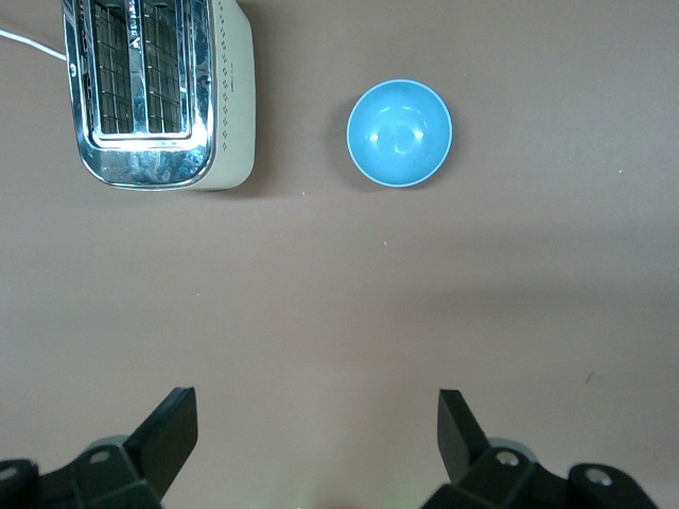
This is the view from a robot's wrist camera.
pixel of the blue bowl ... <399, 133>
tape pixel ... not in the image
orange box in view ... false
measured depth of the surface at <369, 478> ... 0.67 metres
the surface at <14, 159> vs the surface at <91, 103> closest ... the surface at <91, 103>
line length the toaster seen at <159, 91> to the surface at <295, 196> ... 0.23 metres
